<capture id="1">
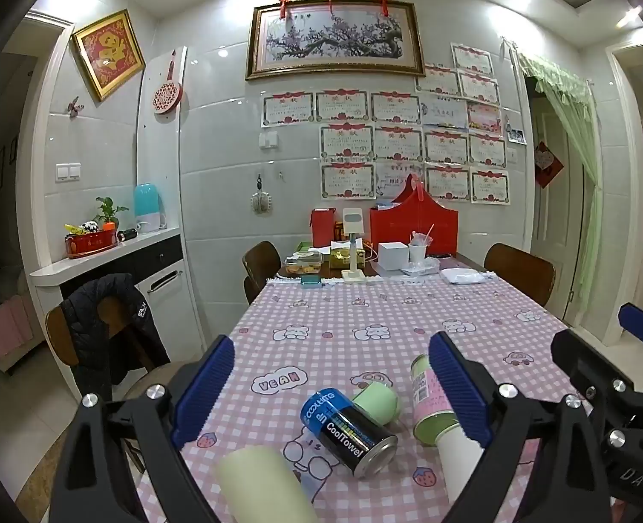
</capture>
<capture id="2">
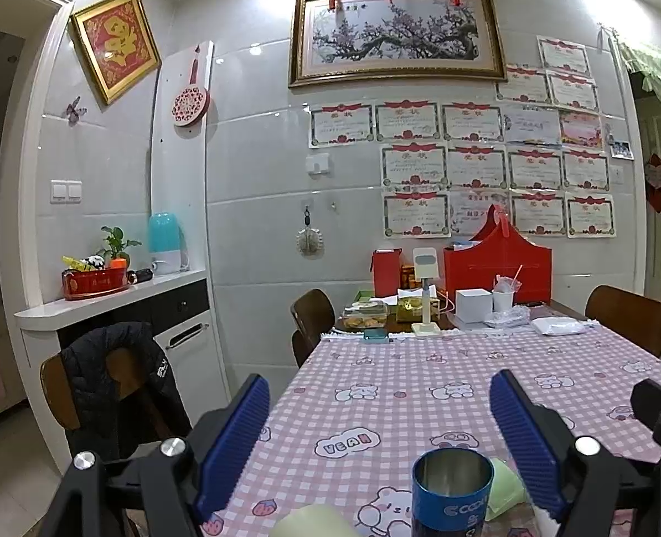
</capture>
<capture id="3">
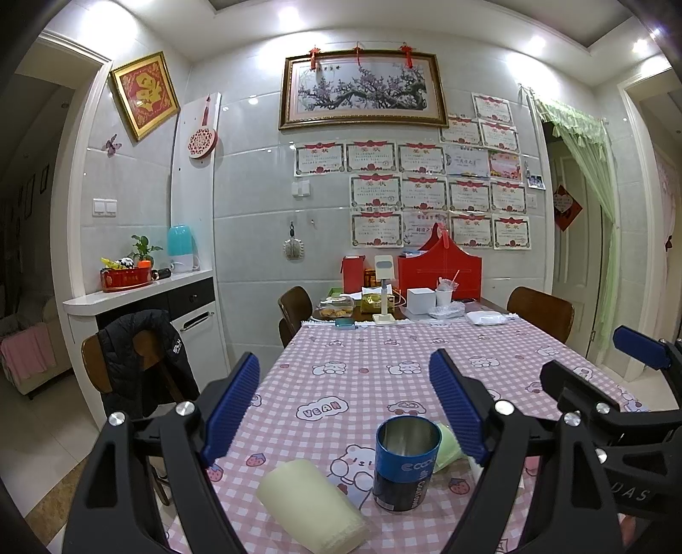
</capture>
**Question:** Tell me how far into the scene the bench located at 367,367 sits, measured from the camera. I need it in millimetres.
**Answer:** 599 millimetres

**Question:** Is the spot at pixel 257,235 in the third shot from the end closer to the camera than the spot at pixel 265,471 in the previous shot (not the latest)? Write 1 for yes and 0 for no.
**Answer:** 0

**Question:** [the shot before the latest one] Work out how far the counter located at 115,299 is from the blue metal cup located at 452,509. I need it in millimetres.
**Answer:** 1116 millimetres

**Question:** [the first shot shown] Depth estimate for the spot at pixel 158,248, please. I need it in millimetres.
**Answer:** 1174 millimetres

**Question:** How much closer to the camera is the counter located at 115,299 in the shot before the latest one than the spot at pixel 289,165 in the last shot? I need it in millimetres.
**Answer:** 370 millimetres

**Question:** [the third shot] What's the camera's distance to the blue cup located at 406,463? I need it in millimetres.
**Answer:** 193 millimetres

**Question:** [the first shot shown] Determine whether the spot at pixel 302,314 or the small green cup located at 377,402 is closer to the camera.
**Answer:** the small green cup located at 377,402

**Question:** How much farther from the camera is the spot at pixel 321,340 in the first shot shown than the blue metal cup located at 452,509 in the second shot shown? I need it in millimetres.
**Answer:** 336 millimetres

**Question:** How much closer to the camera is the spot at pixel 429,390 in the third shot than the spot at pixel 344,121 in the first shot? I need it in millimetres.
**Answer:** 713 millimetres

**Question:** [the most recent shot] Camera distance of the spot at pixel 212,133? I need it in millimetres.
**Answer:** 1242 millimetres

